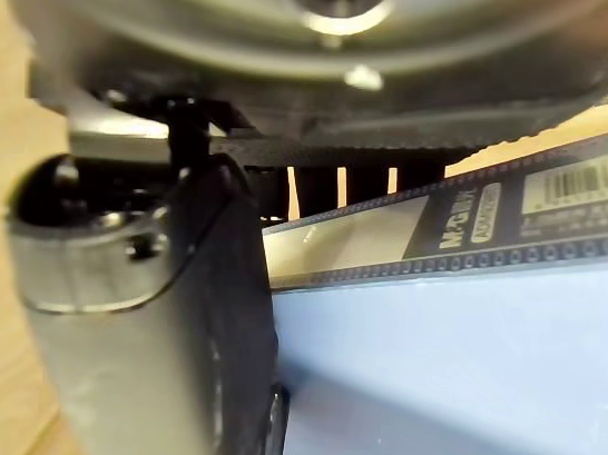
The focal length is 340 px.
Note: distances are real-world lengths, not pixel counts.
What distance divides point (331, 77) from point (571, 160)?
0.06 metres

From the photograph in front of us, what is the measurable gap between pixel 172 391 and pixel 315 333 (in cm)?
3.7

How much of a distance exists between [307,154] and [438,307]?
5.1 centimetres

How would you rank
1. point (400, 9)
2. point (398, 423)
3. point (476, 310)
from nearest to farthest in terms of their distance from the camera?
point (400, 9) → point (476, 310) → point (398, 423)

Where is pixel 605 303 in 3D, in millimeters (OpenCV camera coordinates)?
(46, 12, 49)

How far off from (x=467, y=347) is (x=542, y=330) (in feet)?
0.04

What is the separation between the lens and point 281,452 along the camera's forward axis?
3.34 inches

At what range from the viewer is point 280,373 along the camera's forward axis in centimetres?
9.1

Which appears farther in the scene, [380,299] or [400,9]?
[380,299]

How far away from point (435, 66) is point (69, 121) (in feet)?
0.18

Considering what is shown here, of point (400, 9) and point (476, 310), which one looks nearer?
point (400, 9)

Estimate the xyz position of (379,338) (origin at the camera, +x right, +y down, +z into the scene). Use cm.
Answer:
(1.7, 2.5, 7.3)

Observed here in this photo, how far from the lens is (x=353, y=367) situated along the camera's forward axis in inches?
3.13

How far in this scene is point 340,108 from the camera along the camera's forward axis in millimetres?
49

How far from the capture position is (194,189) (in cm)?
5.2

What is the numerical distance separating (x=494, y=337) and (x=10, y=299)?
385 millimetres

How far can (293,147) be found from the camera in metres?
0.09

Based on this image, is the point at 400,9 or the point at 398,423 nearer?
the point at 400,9

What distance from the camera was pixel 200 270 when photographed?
5.3cm

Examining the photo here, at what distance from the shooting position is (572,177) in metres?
0.07

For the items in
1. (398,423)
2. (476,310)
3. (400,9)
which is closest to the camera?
(400,9)

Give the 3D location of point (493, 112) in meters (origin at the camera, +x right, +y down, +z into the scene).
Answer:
(0.027, -0.016, 0.049)

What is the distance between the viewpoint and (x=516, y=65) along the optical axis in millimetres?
44
